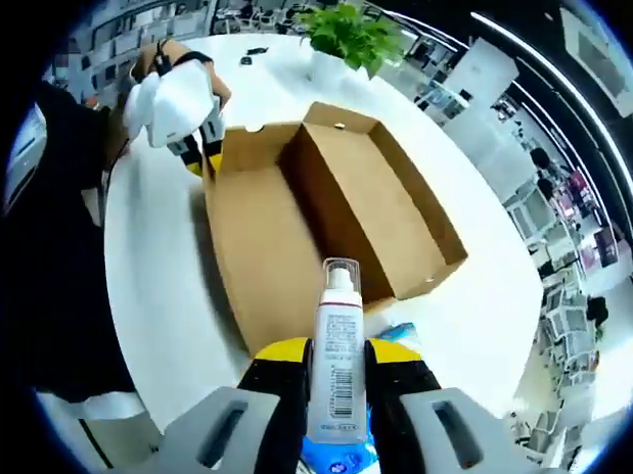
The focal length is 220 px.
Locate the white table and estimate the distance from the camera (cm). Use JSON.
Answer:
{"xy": [154, 290], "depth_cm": 22.2}

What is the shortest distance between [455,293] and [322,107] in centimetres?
42.3

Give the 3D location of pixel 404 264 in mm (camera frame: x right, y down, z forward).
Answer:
(104, 32, 241)

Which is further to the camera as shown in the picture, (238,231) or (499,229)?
(499,229)

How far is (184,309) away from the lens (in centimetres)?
22.6

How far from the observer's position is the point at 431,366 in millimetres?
270

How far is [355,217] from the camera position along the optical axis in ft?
0.812

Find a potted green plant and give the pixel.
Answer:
(347, 35)

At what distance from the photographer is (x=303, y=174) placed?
1.122ft

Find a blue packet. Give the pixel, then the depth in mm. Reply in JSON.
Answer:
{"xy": [401, 333], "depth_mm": 229}

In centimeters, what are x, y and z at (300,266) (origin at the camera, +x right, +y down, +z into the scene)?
(-2.3, 4.1, 30.0)

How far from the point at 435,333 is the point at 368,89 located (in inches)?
36.14

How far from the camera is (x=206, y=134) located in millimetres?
240

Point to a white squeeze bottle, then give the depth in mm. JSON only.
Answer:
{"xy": [337, 326], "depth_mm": 107}

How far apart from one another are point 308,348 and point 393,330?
0.195m

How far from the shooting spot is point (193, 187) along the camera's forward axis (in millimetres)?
311

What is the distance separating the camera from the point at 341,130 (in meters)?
0.350

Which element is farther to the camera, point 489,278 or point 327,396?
point 489,278

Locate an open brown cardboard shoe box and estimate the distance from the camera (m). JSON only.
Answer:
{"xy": [380, 203], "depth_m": 0.281}

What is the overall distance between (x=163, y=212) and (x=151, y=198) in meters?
0.044

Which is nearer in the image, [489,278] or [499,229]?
[489,278]

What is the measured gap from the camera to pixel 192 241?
27.1cm
